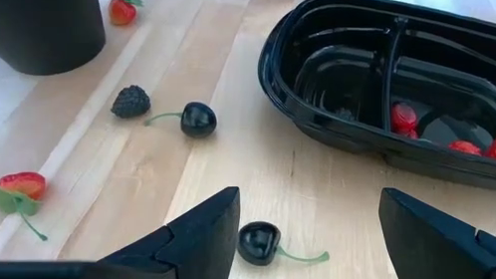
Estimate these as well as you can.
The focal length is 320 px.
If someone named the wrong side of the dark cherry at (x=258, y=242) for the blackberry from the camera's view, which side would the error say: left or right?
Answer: right
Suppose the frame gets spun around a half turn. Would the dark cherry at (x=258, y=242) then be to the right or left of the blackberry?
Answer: left
